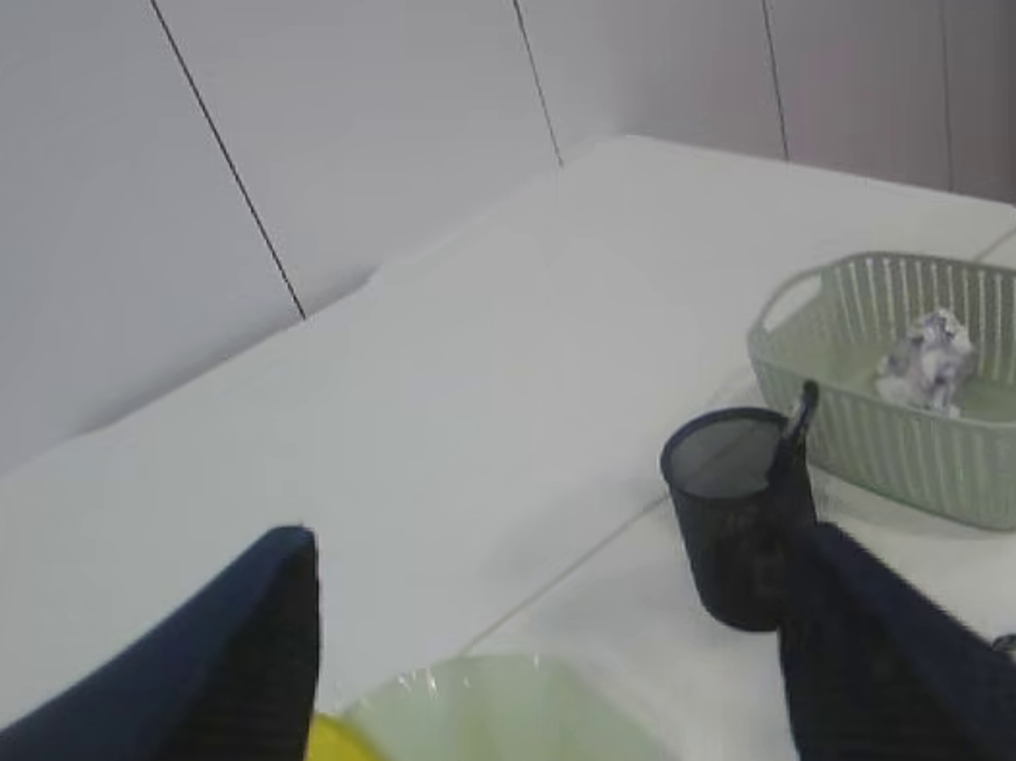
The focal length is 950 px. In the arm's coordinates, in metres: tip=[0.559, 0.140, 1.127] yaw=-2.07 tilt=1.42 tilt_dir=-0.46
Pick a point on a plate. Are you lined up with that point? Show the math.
Plate: pixel (530, 750)
Where the gripper would land if it went straight down: below the image
Gap right in the image ≈ -0.097 m
Gap up in the image ≈ 0.251 m
Image right, in the arm's axes = (cos(yaw), sin(yaw)) = (cos(-2.07), sin(-2.07)) = (-0.479, -0.878)
Image up, in the arm's axes = (-sin(yaw), cos(yaw)) = (0.878, -0.479)
Move = gap right × image right + gap up × image up = -0.097 × (-0.479, -0.878) + 0.251 × (0.878, -0.479) = (0.267, -0.035) m
Goal = tip + move = (0.559, 0.140) + (0.267, -0.035) = (0.826, 0.105) m
Length of the move = √(0.267² + (-0.035)²) = 0.269 m
Lined up (within 0.02 m)? 0.269 ≥ 0.02, so no
